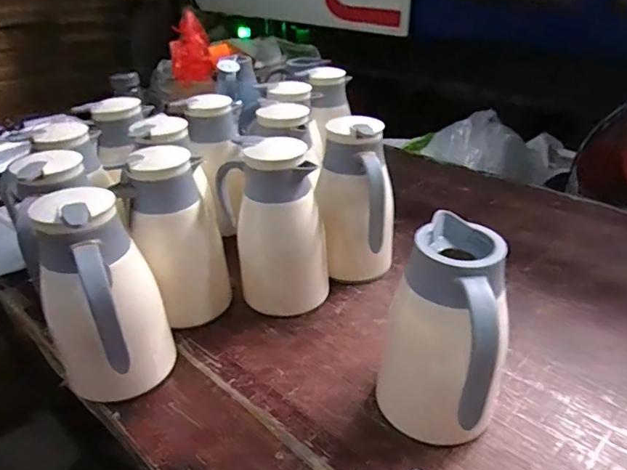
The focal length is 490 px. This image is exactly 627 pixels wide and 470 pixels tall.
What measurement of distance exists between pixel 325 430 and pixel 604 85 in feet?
5.799

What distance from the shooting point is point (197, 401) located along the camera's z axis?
592 mm

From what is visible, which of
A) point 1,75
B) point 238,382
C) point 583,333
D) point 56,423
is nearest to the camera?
point 238,382

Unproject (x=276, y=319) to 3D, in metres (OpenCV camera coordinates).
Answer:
(-0.057, 0.128, 0.726)

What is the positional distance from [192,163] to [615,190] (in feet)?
3.668

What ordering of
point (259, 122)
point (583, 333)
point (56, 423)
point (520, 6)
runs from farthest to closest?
1. point (520, 6)
2. point (56, 423)
3. point (259, 122)
4. point (583, 333)

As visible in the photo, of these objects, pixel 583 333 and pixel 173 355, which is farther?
pixel 583 333

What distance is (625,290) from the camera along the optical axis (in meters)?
0.822

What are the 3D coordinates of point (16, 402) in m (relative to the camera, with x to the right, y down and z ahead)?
(-0.664, 0.373, 1.049)

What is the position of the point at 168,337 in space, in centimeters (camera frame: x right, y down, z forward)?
(-19.7, 13.9, 64.8)

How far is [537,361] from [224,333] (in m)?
0.434

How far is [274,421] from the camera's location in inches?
22.44

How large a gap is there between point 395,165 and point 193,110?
55.3cm

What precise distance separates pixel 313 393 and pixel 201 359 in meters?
0.166

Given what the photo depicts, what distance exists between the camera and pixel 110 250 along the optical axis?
52.4cm

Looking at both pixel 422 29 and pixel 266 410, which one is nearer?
pixel 266 410

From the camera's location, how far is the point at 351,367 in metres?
0.645

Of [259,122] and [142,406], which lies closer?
[142,406]

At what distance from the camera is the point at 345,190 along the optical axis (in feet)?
2.433

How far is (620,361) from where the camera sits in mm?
667

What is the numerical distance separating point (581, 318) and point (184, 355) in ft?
1.945

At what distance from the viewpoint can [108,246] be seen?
1.710 feet

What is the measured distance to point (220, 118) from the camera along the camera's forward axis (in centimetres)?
85.4
